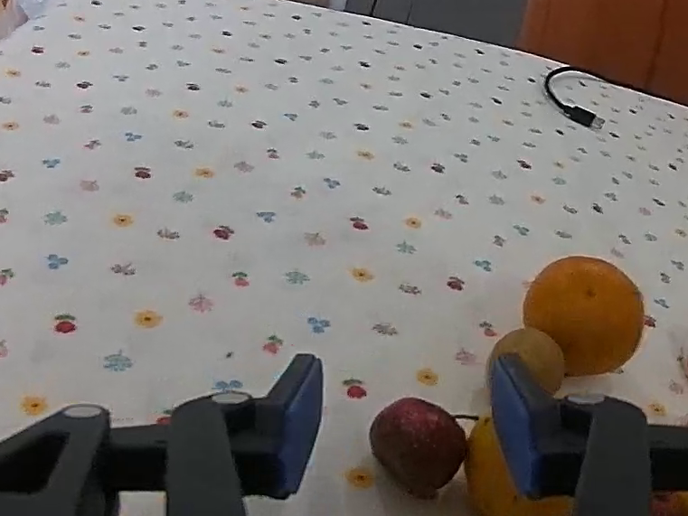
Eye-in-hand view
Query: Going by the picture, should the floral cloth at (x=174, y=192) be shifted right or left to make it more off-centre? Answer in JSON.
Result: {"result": "left"}
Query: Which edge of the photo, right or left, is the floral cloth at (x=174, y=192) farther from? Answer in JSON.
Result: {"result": "right"}
